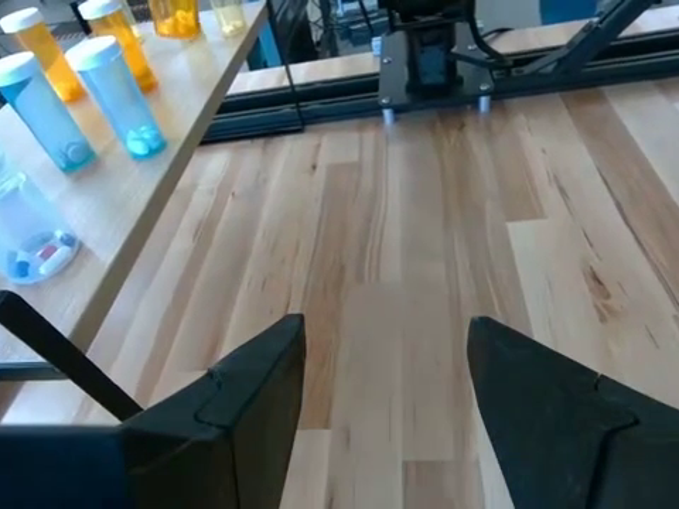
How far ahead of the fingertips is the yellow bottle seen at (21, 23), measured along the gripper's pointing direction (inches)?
9.8
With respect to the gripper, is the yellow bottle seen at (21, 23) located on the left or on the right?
left
